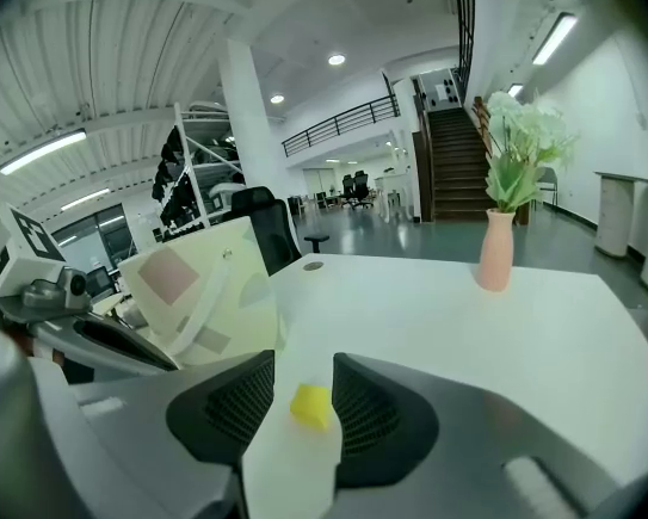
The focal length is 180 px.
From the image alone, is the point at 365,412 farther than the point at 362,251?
No

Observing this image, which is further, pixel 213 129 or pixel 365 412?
pixel 213 129

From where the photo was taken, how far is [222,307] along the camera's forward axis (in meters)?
0.155

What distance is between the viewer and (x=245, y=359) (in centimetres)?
7.8

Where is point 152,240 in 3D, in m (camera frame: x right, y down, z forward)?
(-4.441, -0.542, 3.509)

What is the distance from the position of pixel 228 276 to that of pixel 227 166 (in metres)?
1.676

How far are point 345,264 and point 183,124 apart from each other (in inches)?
63.08

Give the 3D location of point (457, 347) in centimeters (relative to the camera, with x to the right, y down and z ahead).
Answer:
(16.1, 10.3, 17.8)

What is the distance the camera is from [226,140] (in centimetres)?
134.2

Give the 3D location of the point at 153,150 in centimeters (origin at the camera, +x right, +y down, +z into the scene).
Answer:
(-341.3, -228.8, 243.3)

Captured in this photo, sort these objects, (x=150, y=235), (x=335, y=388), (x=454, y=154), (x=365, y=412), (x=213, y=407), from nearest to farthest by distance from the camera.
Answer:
1. (x=213, y=407)
2. (x=365, y=412)
3. (x=335, y=388)
4. (x=454, y=154)
5. (x=150, y=235)

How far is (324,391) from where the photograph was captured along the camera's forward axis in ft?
0.459

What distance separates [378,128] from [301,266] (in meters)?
5.865

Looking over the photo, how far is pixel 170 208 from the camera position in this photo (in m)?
1.548

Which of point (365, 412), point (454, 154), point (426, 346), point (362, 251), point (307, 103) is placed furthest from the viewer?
point (307, 103)

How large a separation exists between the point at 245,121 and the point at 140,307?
1.638m

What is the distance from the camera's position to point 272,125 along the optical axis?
5754 millimetres

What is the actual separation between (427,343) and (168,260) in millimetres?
290

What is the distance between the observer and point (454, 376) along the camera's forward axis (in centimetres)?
14.8

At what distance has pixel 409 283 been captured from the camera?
1.082 ft

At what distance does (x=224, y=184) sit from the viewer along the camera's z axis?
134.4 centimetres

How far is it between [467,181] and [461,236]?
4.378ft

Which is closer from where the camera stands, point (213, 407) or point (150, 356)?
point (213, 407)
